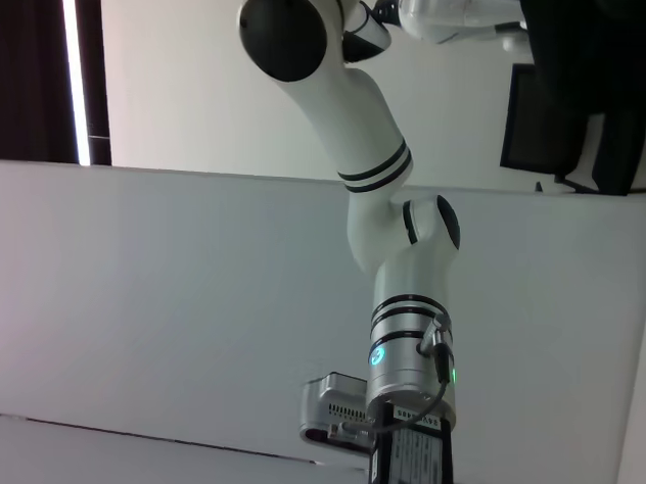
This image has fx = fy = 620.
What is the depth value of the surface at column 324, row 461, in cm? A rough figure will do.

87 cm

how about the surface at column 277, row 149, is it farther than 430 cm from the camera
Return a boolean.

False

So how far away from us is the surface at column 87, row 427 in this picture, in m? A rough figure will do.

0.95 m

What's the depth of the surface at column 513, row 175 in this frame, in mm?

2711 mm

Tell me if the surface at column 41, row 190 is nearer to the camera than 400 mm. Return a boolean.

False

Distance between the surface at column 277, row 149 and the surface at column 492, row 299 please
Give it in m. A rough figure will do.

2.38 m

